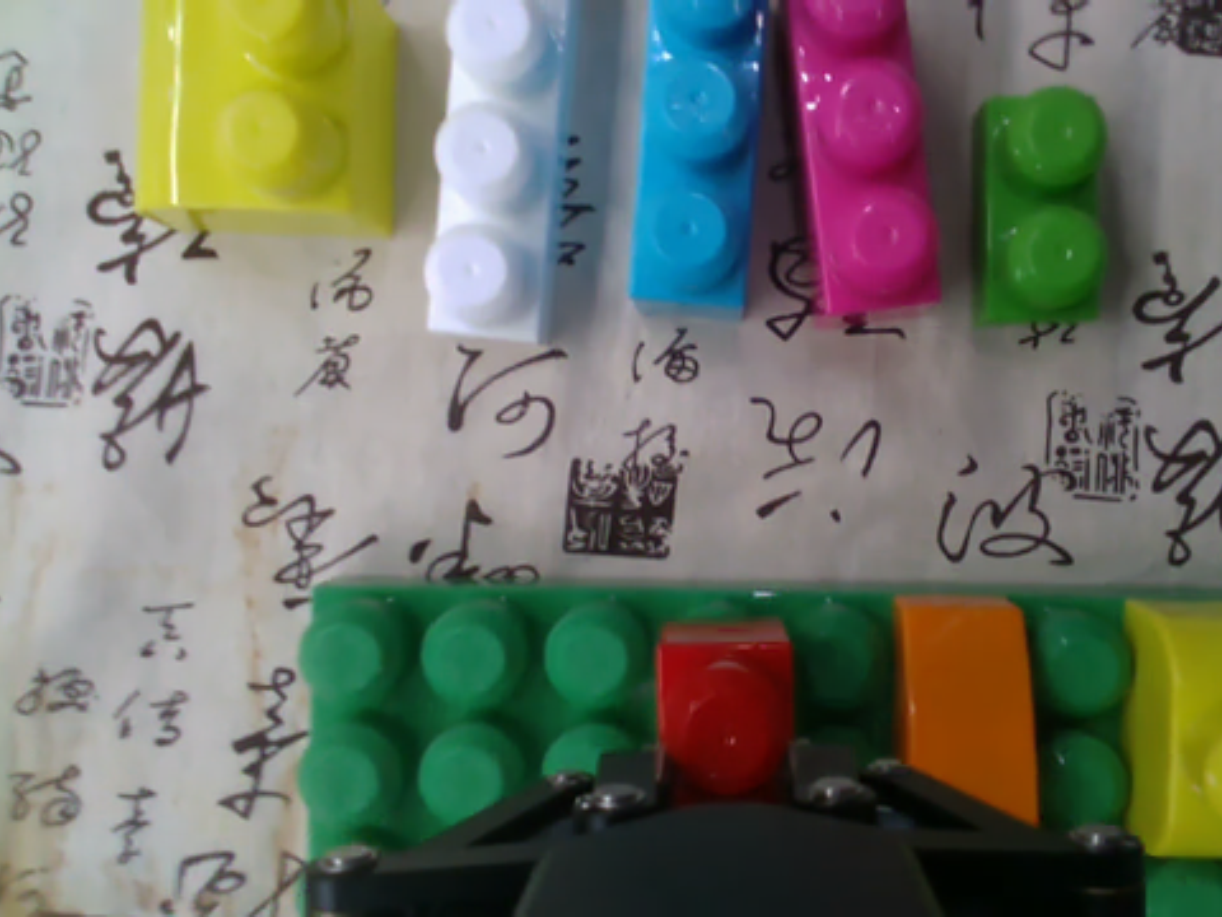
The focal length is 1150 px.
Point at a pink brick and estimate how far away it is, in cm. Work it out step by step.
Pixel: (871, 217)
Edge pixels: (802, 160), (923, 146)
Span in the image = √((923 - 802)² + (160 - 146)²) = 122 px
Real span ≈ 3.1 cm
Depth = focal length × real span / span in the image = 1150 × 3.1 / 122 = 29.2 cm
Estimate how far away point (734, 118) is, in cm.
28.2
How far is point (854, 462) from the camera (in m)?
0.34
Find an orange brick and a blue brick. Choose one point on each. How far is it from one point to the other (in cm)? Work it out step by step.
Orange brick: pixel (968, 742), depth ≈ 28.4 cm
Blue brick: pixel (673, 238), depth ≈ 28.0 cm
Difference across the image ≈ 14.4 cm
Depth difference = 28.4 - 28.0 = 0.4 cm
Distance = √(difference across the image² + depth difference²) = √(14.4² + 0.4²) = 14.4 cm
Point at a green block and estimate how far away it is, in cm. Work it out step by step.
Pixel: (1039, 131)
Edge pixels: (976, 206), (1095, 206)
Span in the image = 1095 - 976 = 119 px
Real span ≈ 3.2 cm
Depth = focal length × real span / span in the image = 1150 × 3.2 / 119 = 30.9 cm
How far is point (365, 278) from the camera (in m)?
0.33
